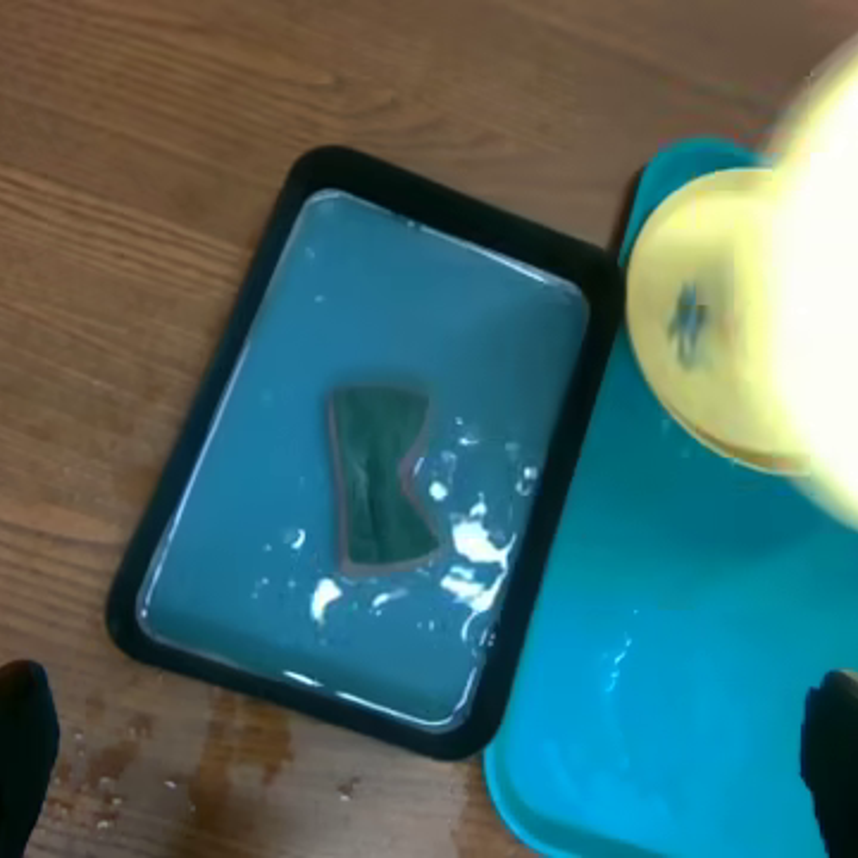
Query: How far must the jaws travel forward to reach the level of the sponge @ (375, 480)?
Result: 275 mm
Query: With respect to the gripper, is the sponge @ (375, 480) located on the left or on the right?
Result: left
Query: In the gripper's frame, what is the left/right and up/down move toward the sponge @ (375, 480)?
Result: left 29 mm; down 125 mm
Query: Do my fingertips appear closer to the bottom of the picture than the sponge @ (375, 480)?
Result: yes
